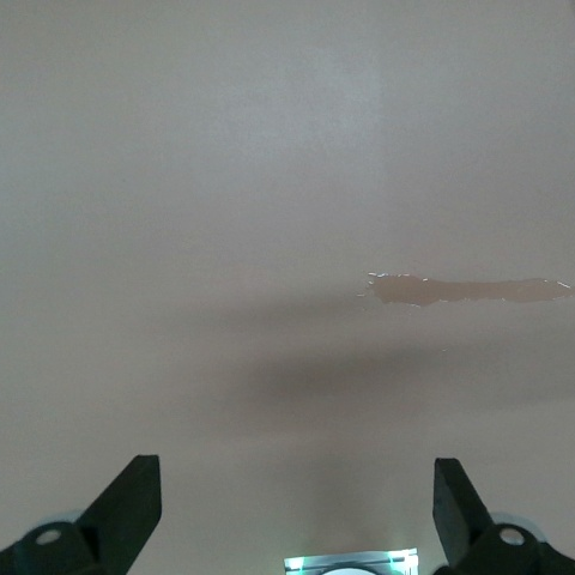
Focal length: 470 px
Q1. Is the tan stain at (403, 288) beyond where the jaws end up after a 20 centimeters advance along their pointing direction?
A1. yes

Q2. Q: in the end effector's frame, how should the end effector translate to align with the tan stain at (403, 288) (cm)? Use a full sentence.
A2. The alignment correction needed for the tan stain at (403, 288) in the gripper's frame is 10.4 centimeters right and 3.1 centimeters up.

